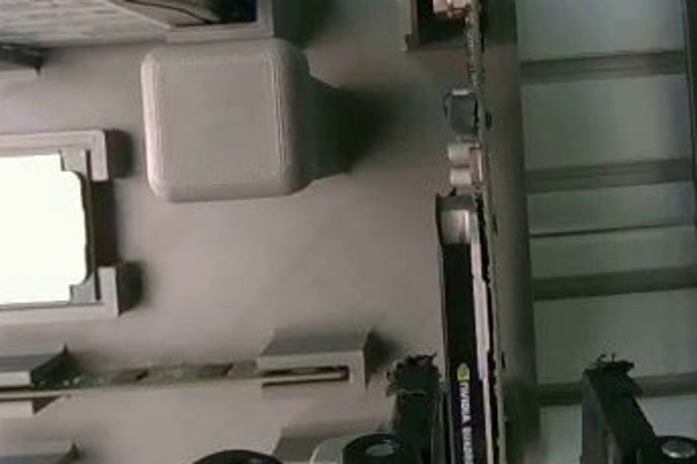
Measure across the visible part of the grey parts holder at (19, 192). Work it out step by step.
True span ~ 6.4 cm
Opposite edges: (27, 136), (38, 322)
Apparent span = sqrt((38 - 27)**2 + (322 - 136)**2) = 186 px
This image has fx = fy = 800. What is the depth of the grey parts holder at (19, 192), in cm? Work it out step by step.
Depth = focal length * true span / apparent span = 800 * 6.4 / 186 = 27.5 cm
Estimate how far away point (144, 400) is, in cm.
28.4
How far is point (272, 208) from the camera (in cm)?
28.3
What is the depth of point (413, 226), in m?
0.28
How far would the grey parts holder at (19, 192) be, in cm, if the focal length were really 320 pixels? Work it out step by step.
Depth = focal length * true span / apparent span = 320 * 6.4 / 186 = 11.0 cm
